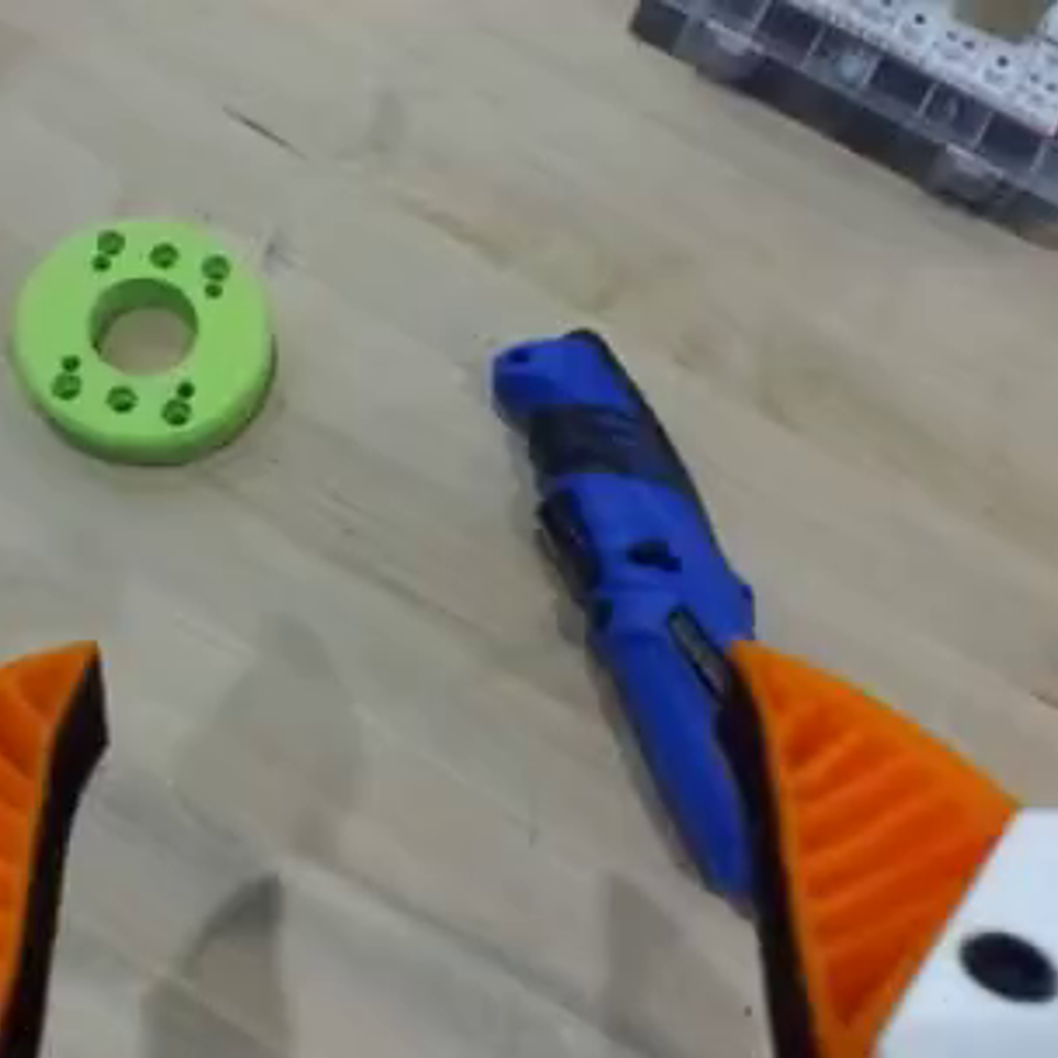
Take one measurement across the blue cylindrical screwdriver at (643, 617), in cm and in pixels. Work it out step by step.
Actual span ≈ 5.2 cm
Edges: (590, 641), (736, 575)
Span in the image = √((736 - 590)² + (641 - 575)²) = 160 px
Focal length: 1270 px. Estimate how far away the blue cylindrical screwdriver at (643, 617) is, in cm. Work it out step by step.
Distance = focal length × actual span / span in the image = 1270 × 5.2 / 160 = 41.3 cm
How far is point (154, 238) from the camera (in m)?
0.453
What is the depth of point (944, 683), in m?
0.456
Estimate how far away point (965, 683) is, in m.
0.456
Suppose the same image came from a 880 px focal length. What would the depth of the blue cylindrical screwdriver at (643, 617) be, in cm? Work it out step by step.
Distance = focal length × actual span / span in the image = 880 × 5.2 / 160 = 28.6 cm
